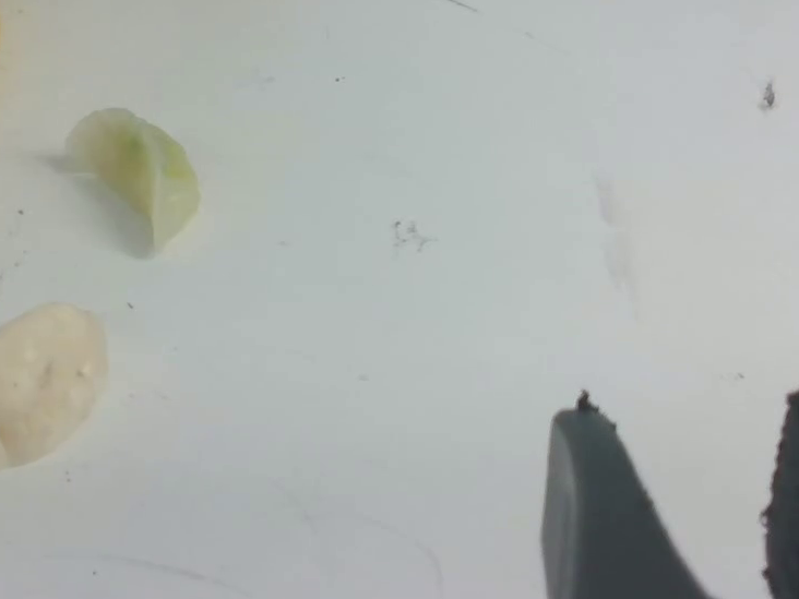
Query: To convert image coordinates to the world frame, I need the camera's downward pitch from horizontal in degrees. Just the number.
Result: 46
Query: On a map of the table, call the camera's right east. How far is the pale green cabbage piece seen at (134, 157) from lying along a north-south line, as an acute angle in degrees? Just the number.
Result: 45
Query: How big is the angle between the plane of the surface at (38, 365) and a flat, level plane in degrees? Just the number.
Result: 44
